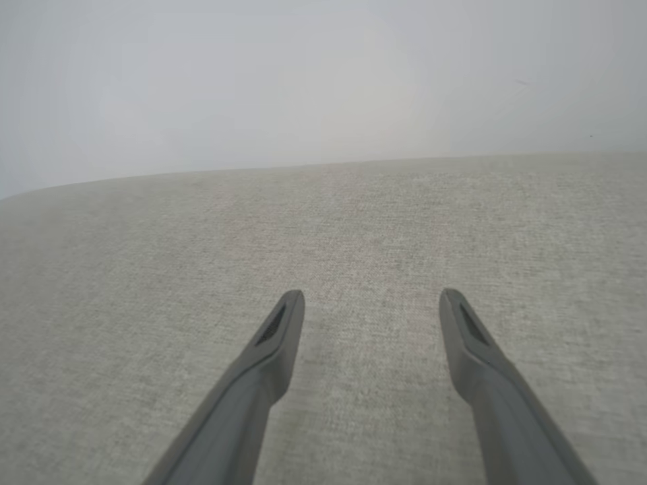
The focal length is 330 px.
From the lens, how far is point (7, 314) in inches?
8.09

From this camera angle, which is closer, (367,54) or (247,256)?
(247,256)

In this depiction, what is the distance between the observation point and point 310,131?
425 mm

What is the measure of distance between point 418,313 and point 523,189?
0.361 feet

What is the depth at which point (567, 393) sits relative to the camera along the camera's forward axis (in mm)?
91

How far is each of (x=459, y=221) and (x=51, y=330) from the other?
0.22 m

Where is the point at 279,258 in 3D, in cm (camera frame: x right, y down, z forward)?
(-2.3, 0.8, 18.0)

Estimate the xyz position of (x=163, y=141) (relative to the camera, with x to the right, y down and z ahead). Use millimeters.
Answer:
(-228, -146, 501)

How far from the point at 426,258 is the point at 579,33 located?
31.6 centimetres

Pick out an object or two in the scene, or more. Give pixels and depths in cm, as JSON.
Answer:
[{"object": "pale wall", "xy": [364, 80], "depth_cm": 37.0}]

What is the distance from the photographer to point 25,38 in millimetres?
467

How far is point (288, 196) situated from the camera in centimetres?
24.2

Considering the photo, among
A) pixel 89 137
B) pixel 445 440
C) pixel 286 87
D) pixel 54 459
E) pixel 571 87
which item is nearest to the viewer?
pixel 445 440

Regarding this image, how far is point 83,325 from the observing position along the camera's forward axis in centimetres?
17.5

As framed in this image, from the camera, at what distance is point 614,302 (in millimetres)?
109

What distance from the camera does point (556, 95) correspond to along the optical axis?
0.32m

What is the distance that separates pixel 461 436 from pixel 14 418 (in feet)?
0.56

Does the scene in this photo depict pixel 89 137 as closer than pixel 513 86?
No
